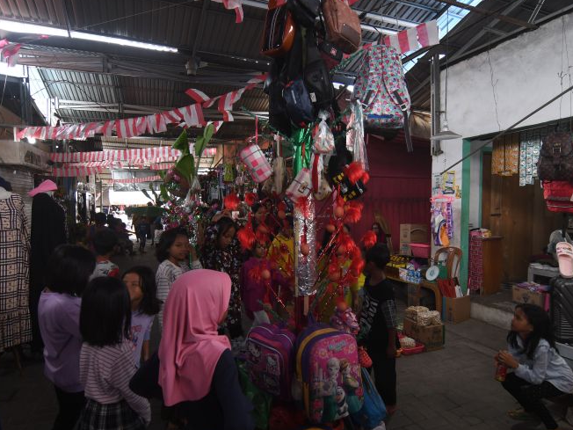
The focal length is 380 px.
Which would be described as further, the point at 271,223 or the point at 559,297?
the point at 559,297

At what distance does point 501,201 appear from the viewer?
22.1ft

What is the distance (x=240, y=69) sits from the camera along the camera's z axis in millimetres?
6632

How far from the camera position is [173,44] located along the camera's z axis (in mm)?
5892

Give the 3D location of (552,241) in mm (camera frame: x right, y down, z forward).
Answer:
(3612, 358, 5010)

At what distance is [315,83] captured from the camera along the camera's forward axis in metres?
2.11

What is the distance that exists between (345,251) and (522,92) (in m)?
4.22

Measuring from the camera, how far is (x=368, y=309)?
313 centimetres

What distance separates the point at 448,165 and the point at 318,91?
4700 mm

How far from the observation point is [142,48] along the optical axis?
5898mm

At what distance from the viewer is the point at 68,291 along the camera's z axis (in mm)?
2389

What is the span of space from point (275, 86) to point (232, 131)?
10.1 m

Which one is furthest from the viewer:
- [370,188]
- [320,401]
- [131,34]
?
[370,188]

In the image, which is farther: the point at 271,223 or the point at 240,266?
the point at 240,266

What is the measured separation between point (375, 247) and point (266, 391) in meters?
1.50

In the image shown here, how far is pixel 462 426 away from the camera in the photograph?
3052mm

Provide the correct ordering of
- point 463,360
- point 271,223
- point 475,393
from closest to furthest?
point 271,223 < point 475,393 < point 463,360

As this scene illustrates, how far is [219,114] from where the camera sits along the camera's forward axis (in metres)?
9.54

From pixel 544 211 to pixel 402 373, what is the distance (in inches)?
204

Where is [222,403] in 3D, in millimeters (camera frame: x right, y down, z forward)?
(-254, 752, 1515)

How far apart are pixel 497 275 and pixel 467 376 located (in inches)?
117

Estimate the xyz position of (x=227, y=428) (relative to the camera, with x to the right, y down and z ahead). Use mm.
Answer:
(-233, 842, 1491)
